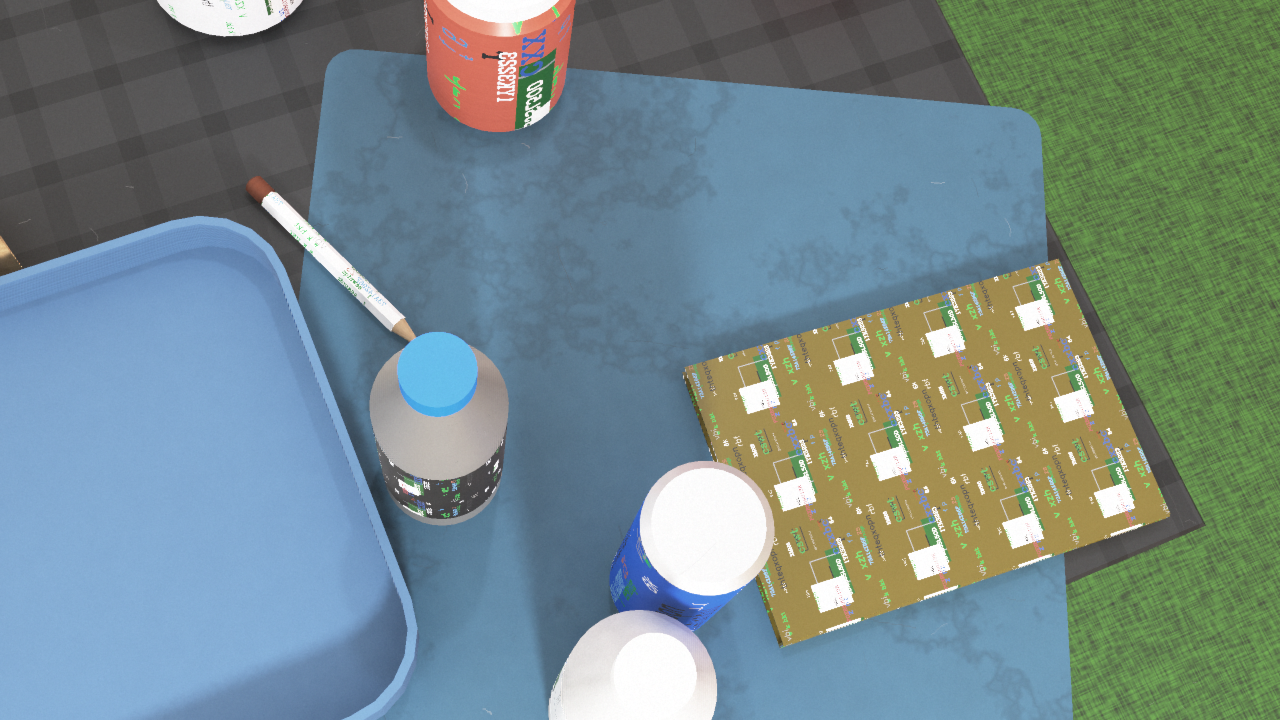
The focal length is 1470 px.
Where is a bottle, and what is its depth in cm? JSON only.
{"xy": [636, 672], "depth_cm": 52.9}
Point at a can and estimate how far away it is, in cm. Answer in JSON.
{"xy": [693, 543], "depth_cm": 56.6}
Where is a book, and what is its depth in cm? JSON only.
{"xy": [926, 447], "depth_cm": 72.1}
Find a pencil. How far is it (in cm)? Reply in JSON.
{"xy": [329, 257], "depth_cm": 71.7}
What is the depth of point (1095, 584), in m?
1.49
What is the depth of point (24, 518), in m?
0.67
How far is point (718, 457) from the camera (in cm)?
70.7
